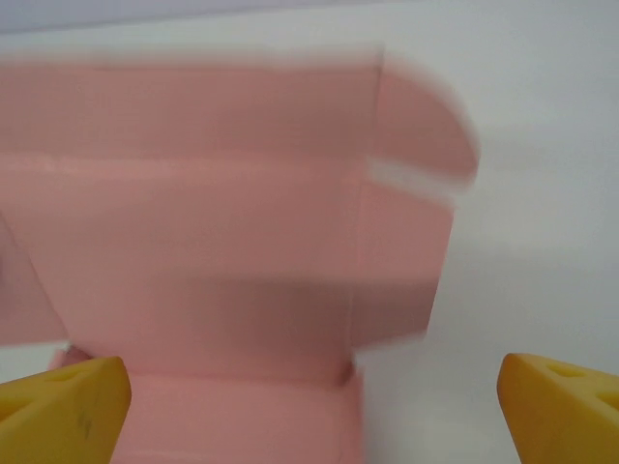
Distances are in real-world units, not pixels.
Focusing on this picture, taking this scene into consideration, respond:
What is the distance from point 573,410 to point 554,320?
0.169m

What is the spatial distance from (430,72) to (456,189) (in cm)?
12.4

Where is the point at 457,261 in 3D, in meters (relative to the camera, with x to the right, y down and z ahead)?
(0.094, 0.019, 0.242)

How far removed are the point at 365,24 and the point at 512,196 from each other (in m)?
0.238

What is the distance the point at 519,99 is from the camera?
29.5 cm

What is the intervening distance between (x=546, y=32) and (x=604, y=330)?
26.0cm

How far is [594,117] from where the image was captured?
0.273m

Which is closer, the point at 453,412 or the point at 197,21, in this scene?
the point at 453,412

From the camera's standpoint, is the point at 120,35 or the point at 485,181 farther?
the point at 120,35

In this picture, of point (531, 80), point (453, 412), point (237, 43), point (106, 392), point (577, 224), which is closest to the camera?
point (106, 392)

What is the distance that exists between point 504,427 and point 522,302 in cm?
7.1

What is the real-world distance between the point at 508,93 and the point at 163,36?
0.382m

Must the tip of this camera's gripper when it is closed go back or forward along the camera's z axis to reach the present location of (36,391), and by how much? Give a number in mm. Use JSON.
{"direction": "back", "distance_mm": 20}

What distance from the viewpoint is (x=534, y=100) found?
0.292 m

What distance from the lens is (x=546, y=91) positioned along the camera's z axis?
0.293m

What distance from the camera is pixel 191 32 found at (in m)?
0.436

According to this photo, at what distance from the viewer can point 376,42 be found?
0.363 m

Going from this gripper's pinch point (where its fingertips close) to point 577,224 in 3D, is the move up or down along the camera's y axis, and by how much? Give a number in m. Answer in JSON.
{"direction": "up", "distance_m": 0.040}

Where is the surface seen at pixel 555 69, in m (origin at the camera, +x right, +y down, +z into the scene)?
(0.197, -0.131, 0.302)

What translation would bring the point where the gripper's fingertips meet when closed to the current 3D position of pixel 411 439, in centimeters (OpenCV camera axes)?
(5.1, 7.2, 10.0)

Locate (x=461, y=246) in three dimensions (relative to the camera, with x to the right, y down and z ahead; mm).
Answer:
(98, 10, 247)

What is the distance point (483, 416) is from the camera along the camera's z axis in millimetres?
194

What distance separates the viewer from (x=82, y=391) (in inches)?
3.05

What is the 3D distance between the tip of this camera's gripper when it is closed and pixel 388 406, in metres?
0.132

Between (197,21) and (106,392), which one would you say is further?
(197,21)

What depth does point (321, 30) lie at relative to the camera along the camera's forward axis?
1.280ft

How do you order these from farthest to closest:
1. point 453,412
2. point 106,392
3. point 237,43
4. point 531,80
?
point 237,43
point 531,80
point 453,412
point 106,392
